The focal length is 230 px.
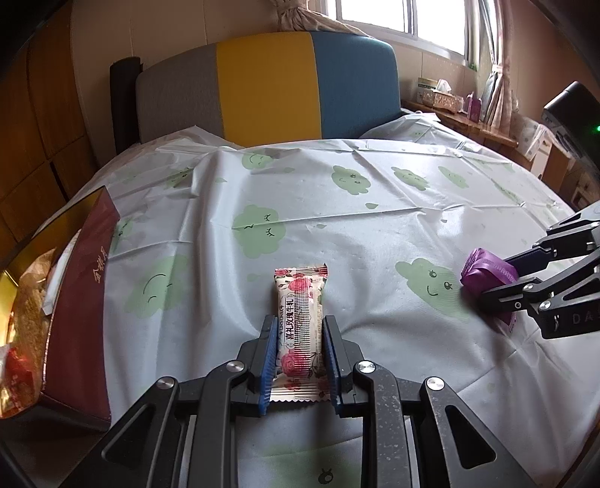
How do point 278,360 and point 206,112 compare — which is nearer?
point 278,360

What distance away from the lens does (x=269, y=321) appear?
0.112 meters

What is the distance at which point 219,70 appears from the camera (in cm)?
61.2

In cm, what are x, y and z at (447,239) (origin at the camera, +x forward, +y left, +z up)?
(18.2, -14.1, 2.1)

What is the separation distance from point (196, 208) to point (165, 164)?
26.1 cm

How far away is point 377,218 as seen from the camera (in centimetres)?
20.3

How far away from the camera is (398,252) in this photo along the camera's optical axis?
0.170 metres

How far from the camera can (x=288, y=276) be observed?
0.140 metres

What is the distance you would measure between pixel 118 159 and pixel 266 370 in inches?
33.94

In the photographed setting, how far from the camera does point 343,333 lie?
0.124 meters

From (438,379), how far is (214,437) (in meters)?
0.076

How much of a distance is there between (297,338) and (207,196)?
0.180 metres

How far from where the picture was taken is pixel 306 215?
205 millimetres

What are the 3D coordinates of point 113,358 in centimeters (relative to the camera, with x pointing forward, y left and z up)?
(10.9, 12.6, -6.6)

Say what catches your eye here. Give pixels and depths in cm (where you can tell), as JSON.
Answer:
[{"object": "rose-print snack bar", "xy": [299, 330], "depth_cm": 11.0}, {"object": "open red box", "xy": [79, 312]}, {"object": "cloud-print tablecloth", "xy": [338, 210], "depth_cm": 21.1}]

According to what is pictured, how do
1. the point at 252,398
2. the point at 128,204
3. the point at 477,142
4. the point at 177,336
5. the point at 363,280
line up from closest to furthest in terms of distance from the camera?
1. the point at 252,398
2. the point at 177,336
3. the point at 363,280
4. the point at 128,204
5. the point at 477,142

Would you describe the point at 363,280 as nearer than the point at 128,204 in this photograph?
Yes

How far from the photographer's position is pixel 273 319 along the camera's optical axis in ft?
0.373
